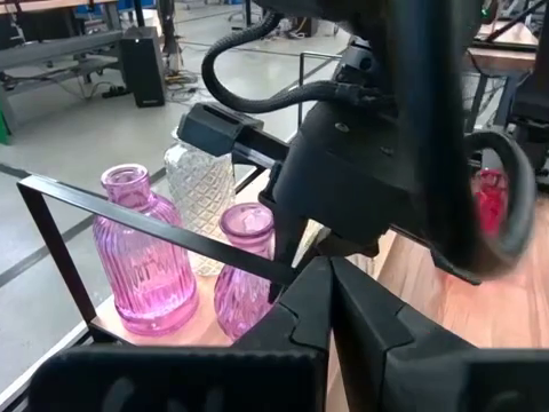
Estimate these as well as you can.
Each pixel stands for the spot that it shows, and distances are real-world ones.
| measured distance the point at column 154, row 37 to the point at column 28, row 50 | 35.9in |
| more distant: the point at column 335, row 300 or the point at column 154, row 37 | the point at column 154, row 37 |
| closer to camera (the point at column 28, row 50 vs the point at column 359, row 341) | the point at column 359, row 341 |
